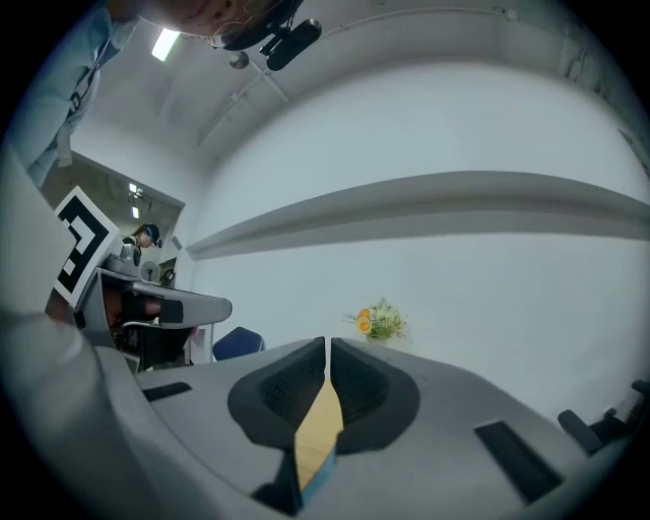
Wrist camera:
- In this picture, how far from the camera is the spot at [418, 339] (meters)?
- Depth: 0.471 m.
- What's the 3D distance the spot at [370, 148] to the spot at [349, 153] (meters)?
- Around 0.101 m, point to point.
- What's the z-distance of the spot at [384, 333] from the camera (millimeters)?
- The depth is 398 mm.
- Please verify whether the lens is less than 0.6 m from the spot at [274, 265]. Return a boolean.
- false
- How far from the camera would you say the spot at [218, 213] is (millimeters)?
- It's roughly 1253 mm from the lens.
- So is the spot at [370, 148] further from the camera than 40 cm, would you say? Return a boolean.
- true
